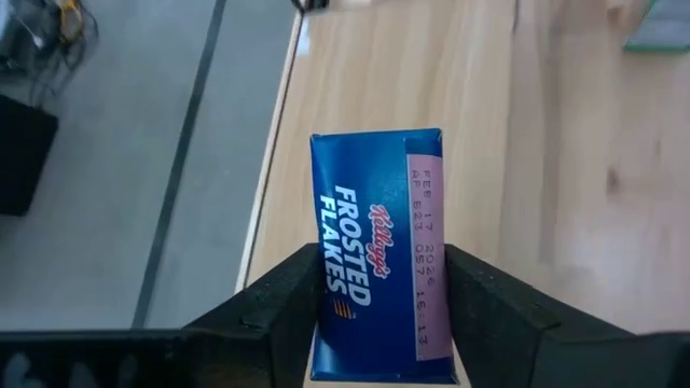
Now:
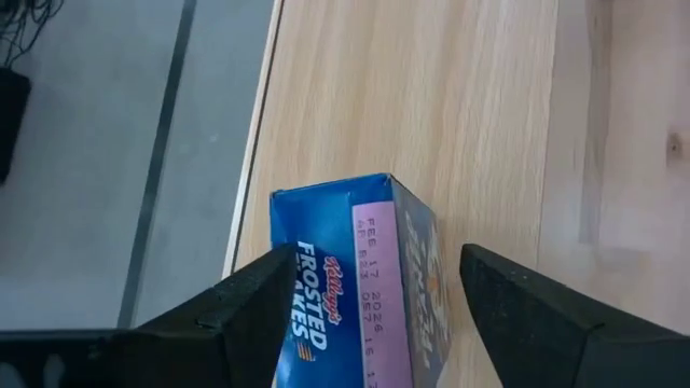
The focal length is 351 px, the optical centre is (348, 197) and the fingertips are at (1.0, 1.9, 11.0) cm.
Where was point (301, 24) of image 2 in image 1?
[307, 82]
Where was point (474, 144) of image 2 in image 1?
[447, 178]
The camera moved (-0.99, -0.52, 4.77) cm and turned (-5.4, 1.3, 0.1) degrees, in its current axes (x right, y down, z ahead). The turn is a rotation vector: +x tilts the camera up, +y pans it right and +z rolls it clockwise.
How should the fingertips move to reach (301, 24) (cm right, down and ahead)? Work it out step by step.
In image 1: (307, 82)
Lens distortion: small, but the shift is too small to rely on once the turn is undone
Depth ≈ 26.8 cm
Right of the camera ≈ -3.6 cm
Down from the camera ≈ -13.4 cm
Offset = (right, down, depth) - fingertips = (-3.6, -13.4, 26.8) - (1.0, 1.9, 11.0) = (-4.6, -15.3, 15.8) cm
Between the fingers? no
